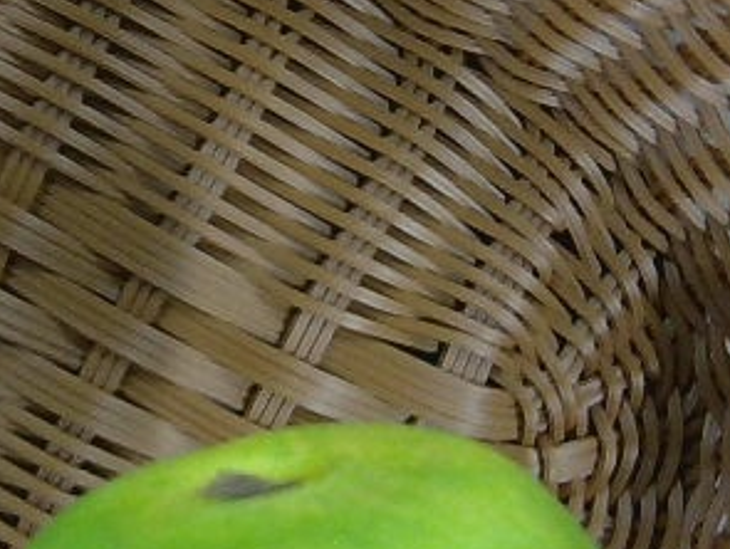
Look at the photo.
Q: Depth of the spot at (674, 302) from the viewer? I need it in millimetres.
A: 248 mm
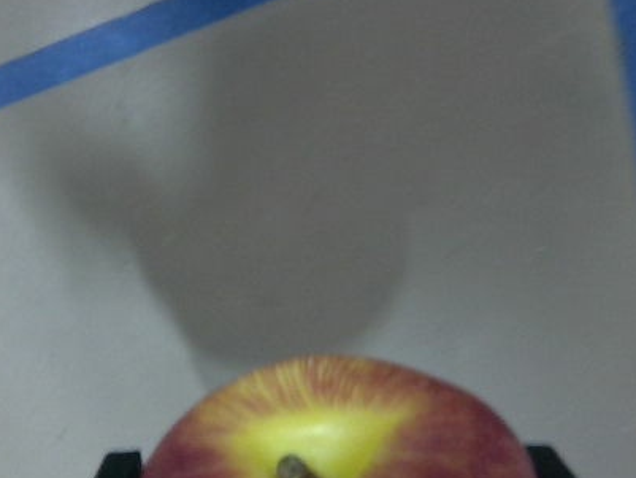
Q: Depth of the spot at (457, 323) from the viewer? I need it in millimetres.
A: 235 mm
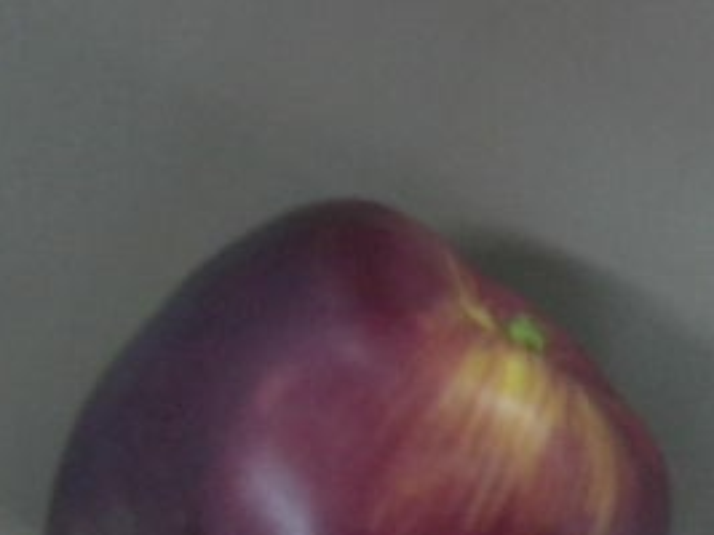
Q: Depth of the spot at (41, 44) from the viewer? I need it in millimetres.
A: 192 mm
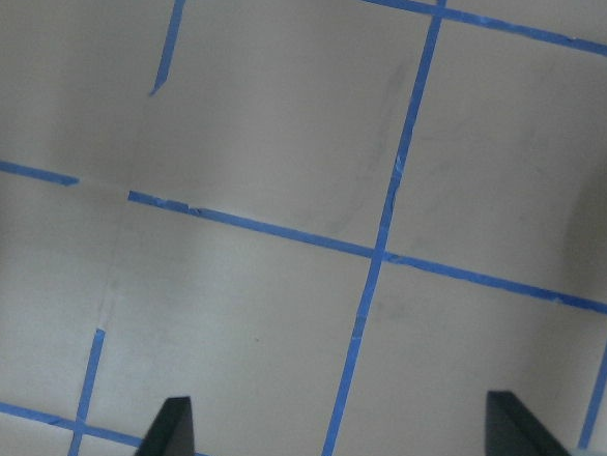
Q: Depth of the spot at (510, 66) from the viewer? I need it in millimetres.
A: 451 mm
